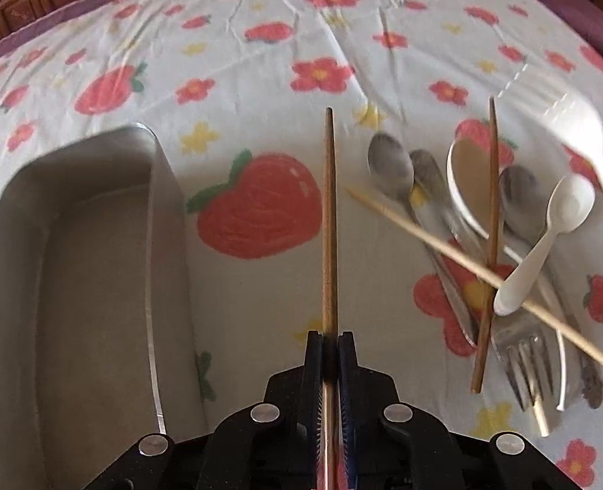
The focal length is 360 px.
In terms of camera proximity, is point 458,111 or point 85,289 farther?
point 458,111

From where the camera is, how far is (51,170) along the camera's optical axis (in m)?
0.193

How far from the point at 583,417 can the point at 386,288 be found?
145 millimetres

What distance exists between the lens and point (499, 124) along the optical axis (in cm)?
24.9

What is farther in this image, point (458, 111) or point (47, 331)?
point (458, 111)

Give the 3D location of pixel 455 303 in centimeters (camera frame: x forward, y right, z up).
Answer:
(18.2, 8.4, -3.2)

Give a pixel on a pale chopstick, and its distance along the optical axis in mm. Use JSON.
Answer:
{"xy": [478, 271], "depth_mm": 170}

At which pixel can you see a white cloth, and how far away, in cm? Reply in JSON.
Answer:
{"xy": [273, 49], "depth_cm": 30.6}

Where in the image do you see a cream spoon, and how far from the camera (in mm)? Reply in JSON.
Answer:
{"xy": [472, 183], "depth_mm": 194}

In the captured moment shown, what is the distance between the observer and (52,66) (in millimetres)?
353

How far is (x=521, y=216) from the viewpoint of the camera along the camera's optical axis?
0.193m

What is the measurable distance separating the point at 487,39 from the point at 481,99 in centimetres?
13.4

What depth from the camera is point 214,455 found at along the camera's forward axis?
0.215 ft

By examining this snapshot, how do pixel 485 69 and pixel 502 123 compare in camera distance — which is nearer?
pixel 502 123

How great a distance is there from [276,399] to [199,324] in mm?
107

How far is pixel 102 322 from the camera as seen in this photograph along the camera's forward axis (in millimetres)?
186

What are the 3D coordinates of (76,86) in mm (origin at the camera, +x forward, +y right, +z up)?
(313, -251, 175)

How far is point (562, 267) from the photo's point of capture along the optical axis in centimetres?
18.7

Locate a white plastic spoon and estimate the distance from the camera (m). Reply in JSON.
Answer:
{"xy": [547, 236], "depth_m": 0.185}

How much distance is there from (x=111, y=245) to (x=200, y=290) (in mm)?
73

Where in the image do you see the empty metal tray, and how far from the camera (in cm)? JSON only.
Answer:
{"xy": [68, 300], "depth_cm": 19.3}

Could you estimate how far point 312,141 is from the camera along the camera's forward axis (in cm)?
24.2

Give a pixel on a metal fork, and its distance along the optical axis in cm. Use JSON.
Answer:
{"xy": [527, 359], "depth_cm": 14.9}
